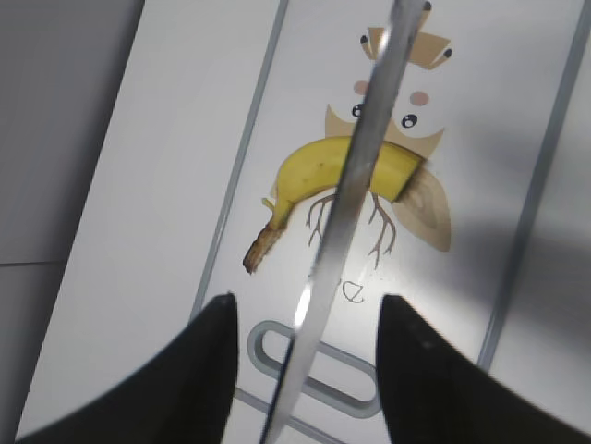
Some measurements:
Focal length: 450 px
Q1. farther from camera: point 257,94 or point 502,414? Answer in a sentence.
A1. From the camera's viewpoint, the farther of point 257,94 and point 502,414 is point 257,94.

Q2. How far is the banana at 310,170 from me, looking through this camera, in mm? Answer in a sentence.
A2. The distance from the camera to the banana at 310,170 comes out to 331 millimetres.

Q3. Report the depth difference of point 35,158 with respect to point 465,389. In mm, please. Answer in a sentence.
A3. Compared with point 465,389, point 35,158 is farther from the lens by 337 millimetres.

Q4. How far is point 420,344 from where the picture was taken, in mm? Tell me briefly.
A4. The range from the camera to point 420,344 is 96 millimetres.

